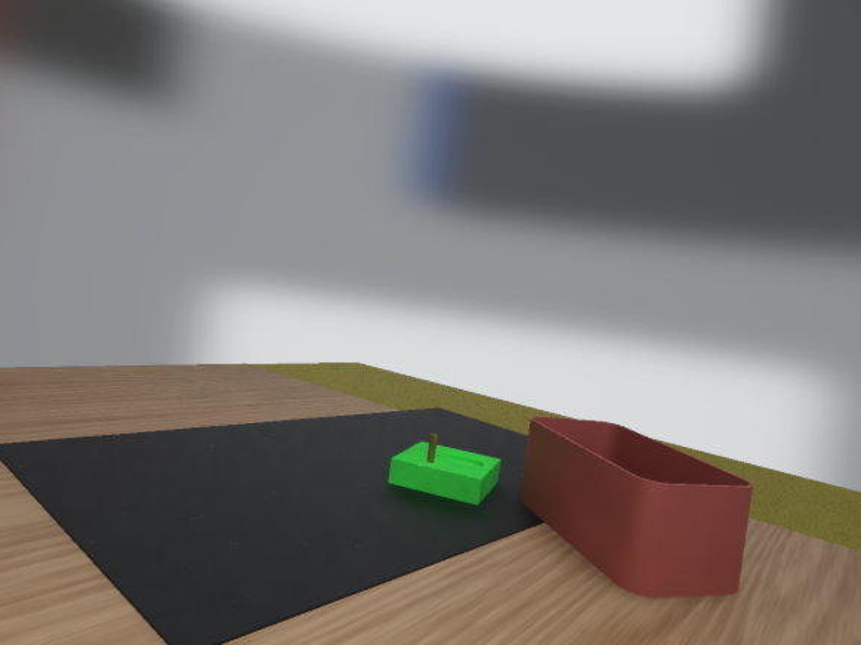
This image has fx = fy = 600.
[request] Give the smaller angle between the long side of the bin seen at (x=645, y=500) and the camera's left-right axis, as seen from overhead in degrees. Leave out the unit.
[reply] 73
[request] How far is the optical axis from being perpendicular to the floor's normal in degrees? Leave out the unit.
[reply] 3
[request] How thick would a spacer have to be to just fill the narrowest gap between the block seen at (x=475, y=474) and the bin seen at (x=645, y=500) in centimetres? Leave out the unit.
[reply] 3.3
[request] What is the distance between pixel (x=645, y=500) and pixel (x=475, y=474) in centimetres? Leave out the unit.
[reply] 20.7
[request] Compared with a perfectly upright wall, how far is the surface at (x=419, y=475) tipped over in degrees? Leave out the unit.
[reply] 0
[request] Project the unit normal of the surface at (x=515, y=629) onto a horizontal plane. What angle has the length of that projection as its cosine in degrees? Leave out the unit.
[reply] 90
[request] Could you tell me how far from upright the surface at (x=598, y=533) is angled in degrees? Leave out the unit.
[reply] 0
